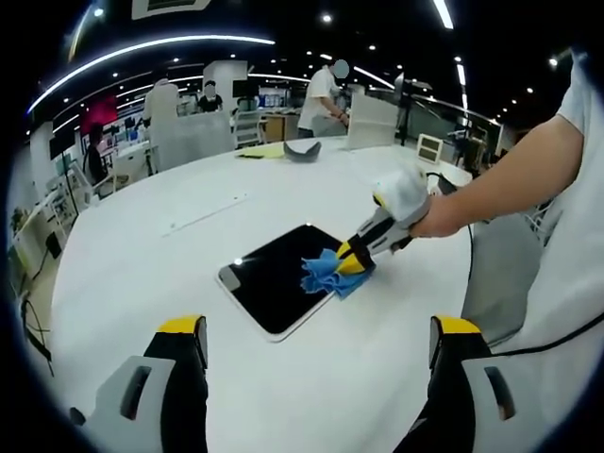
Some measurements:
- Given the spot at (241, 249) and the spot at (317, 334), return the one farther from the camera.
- the spot at (241, 249)
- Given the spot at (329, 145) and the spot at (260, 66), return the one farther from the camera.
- the spot at (260, 66)
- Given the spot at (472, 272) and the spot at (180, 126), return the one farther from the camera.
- the spot at (180, 126)
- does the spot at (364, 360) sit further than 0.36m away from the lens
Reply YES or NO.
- NO
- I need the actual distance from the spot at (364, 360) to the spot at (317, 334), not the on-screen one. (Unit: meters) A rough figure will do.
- approx. 0.07m
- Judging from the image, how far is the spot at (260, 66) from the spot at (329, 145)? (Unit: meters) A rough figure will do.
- approx. 5.59m
